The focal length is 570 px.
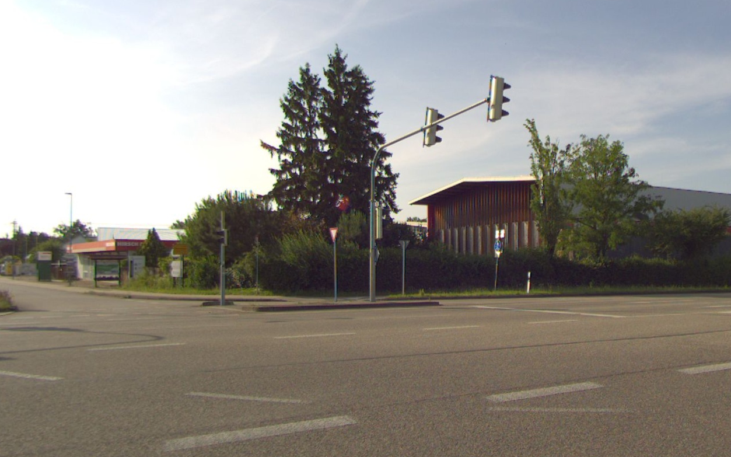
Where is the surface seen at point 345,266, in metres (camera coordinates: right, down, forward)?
(-1.05, 2.05, 32.42)

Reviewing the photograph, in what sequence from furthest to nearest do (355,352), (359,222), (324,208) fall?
(324,208), (359,222), (355,352)

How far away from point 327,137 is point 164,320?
28.0 metres

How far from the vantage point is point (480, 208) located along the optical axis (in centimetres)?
6280

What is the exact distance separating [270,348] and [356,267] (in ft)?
78.6

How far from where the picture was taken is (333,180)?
41014 mm

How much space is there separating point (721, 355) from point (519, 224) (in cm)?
5021

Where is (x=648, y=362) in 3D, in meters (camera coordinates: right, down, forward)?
(3.71, 1.69, 7.14)

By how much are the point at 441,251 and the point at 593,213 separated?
44.7 feet

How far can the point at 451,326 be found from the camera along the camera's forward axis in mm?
11295

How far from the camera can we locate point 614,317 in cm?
1242

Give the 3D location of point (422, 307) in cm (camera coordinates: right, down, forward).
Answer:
(174, 229, 1726)

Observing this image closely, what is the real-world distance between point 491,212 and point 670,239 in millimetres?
21736

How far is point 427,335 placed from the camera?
968 cm

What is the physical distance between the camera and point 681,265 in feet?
138

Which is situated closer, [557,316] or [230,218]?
[557,316]

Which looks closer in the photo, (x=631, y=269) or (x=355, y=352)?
(x=355, y=352)

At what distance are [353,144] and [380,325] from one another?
30.9m

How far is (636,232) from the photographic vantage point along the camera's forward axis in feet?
152

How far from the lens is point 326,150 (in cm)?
4155

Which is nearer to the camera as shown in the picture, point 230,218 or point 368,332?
point 368,332

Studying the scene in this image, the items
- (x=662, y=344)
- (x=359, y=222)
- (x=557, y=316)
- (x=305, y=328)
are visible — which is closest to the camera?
(x=662, y=344)

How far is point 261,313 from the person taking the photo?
16.1 metres
